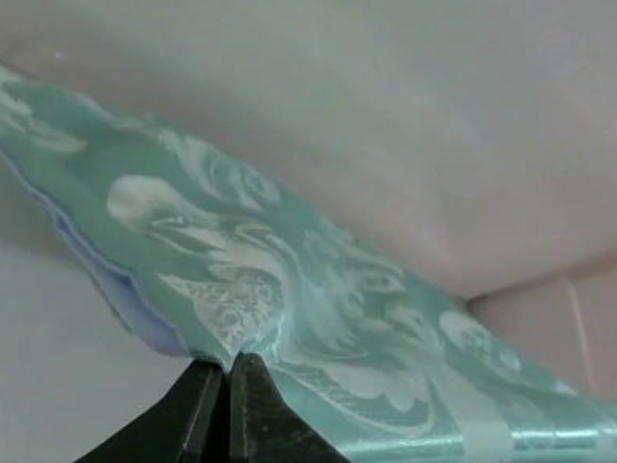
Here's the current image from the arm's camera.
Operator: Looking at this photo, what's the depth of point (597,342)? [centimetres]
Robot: about 92.6 centimetres
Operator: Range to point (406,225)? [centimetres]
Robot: about 76.3 centimetres
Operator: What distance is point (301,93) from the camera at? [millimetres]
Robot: about 532 millimetres
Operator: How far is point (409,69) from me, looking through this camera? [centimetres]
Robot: about 52.5 centimetres
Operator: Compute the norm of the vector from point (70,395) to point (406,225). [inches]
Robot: about 18.2 inches
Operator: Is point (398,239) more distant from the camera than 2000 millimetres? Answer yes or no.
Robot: no
